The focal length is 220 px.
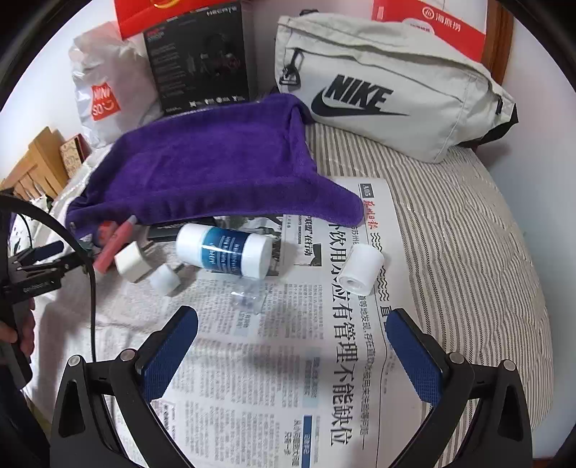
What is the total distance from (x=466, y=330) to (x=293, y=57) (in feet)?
1.339

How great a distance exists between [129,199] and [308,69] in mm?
296

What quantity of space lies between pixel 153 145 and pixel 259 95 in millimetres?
261

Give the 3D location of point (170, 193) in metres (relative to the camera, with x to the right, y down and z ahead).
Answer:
(-0.119, -0.049, 0.188)

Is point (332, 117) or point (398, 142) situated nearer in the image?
point (398, 142)

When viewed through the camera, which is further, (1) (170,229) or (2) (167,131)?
(2) (167,131)

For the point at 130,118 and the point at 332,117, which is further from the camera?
the point at 130,118

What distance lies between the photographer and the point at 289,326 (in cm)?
15.7

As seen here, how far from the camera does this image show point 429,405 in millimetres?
115

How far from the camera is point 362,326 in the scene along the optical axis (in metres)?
0.154

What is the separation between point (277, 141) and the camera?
28.3 centimetres

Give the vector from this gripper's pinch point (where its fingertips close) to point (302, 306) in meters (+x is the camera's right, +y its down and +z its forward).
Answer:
(0.007, 0.012, 0.038)

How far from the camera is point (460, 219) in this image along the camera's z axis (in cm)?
21.8

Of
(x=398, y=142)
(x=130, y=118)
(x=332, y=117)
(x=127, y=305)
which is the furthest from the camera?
(x=130, y=118)

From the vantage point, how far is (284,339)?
0.495 ft

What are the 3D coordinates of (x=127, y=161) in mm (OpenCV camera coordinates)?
(-289, -147, 289)

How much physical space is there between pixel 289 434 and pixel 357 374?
0.067 meters

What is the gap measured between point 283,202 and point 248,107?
0.214 m

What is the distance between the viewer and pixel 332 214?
20.4cm

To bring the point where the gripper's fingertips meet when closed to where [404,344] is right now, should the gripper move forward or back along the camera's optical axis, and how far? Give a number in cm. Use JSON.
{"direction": "back", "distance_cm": 4.5}

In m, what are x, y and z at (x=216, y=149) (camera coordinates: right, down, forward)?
(-0.108, -0.134, 0.280)

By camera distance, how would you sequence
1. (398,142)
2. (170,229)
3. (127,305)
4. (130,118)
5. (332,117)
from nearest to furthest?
(127,305) → (170,229) → (398,142) → (332,117) → (130,118)

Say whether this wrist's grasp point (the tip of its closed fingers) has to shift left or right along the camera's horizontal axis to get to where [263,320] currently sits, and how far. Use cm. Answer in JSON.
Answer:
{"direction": "left", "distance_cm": 2.3}

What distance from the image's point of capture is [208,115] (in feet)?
0.991

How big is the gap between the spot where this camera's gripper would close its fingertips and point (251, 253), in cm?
5.2

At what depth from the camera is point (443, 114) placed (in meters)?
0.202

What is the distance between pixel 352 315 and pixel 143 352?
0.468 feet
